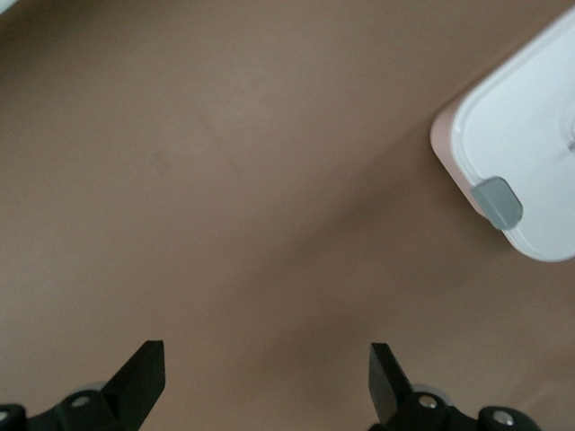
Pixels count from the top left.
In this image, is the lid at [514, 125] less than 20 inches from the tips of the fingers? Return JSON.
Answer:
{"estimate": true}
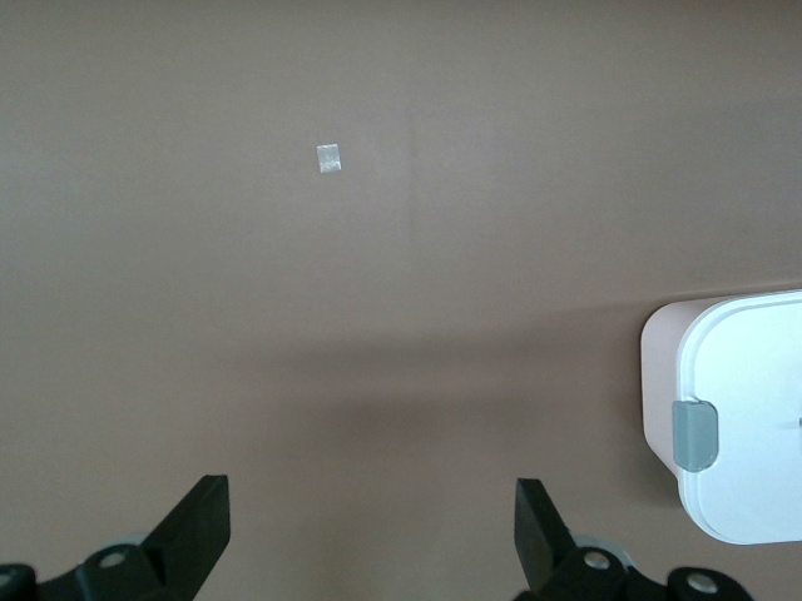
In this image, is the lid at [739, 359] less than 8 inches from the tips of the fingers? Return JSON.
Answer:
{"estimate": false}
